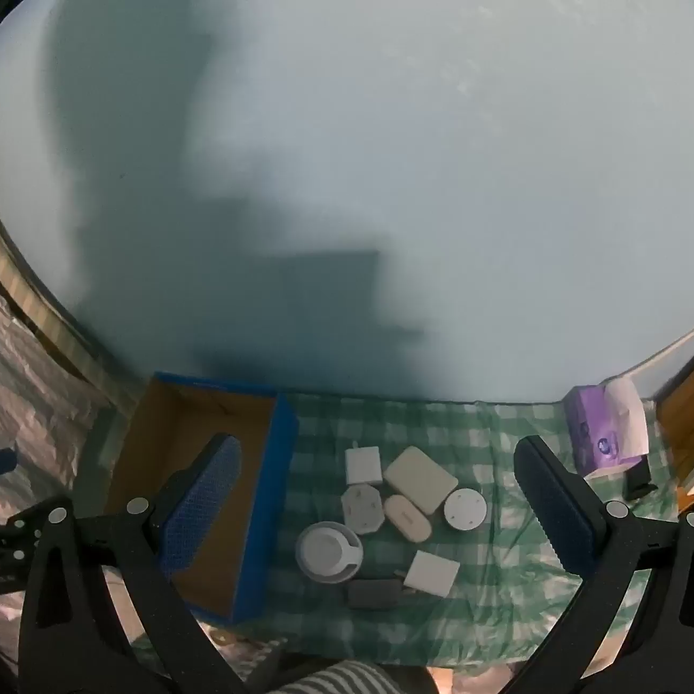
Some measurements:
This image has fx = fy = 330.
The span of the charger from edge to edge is 48 mm.
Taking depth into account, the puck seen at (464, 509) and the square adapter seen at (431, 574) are 98 mm apart.
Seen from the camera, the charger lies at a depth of 423 mm.
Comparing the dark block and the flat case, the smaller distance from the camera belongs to the dark block.
